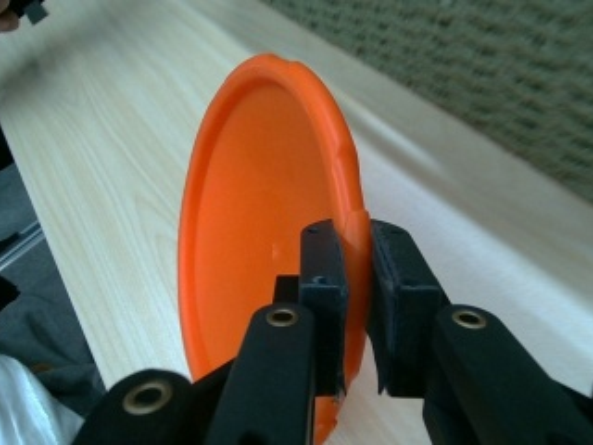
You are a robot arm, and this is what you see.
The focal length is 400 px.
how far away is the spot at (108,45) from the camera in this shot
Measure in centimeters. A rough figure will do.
Estimated at 40 cm.

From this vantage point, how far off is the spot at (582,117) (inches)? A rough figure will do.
6 in or so.

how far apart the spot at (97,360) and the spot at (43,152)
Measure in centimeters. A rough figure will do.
I'd say 20 cm.

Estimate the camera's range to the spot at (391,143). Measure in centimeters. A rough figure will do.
The spot at (391,143) sits about 24 cm away.

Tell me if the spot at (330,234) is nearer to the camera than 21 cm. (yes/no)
yes

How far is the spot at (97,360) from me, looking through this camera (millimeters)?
235 mm or so.

